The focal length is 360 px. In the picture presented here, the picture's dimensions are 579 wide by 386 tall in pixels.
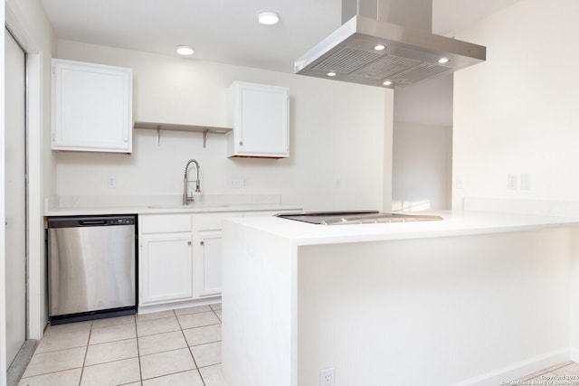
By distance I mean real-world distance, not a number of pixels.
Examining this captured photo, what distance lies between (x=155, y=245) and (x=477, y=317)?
91.4 inches

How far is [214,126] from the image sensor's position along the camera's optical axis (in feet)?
12.1

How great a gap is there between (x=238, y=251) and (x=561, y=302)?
1902 mm

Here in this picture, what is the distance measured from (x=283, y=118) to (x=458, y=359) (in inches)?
102

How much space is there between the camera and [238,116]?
343cm

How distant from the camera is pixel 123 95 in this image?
9.87ft

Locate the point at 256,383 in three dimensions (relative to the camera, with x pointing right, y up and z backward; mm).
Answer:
(-135, -783, -1493)

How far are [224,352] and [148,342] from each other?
31.2 inches

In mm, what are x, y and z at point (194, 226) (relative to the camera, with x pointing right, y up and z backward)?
(-800, -283, -3080)

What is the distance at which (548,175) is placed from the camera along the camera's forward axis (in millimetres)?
2213

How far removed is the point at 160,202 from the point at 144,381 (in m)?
1.86

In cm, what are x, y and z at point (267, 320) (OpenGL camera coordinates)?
(-9, -49, -141)

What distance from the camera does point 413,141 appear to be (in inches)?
317

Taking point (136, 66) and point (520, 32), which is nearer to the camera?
point (520, 32)

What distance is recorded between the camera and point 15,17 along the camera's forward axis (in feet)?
6.36

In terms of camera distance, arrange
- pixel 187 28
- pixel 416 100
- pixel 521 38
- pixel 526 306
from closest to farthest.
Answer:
pixel 526 306 < pixel 521 38 < pixel 187 28 < pixel 416 100

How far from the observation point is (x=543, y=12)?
2.24m

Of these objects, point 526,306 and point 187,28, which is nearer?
point 526,306

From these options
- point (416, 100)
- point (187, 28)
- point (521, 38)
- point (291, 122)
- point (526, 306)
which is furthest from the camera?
point (416, 100)

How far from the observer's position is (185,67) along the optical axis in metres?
3.56

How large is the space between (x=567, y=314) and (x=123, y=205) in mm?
3406

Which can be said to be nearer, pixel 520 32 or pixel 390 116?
pixel 520 32

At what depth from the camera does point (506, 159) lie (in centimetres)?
246
